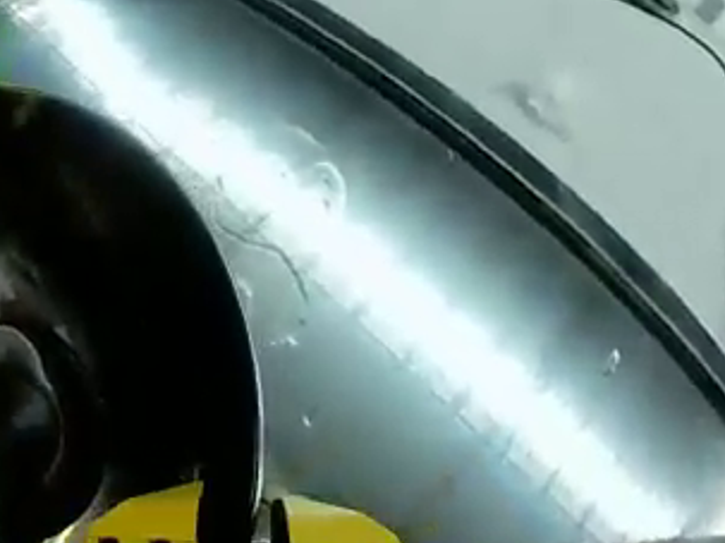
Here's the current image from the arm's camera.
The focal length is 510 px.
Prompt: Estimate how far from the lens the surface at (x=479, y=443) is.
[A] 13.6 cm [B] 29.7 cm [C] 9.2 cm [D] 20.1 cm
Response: D

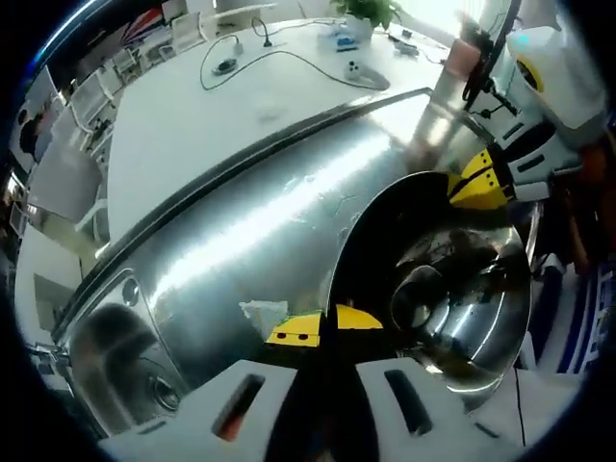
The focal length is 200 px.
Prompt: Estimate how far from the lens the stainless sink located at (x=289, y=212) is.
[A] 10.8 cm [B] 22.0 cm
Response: B

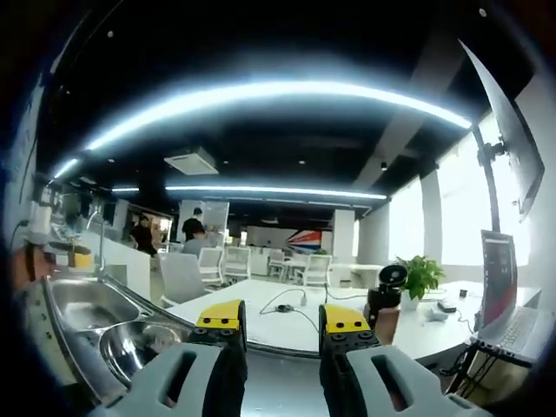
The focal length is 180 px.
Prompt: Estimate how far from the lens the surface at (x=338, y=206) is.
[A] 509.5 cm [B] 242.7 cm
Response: A

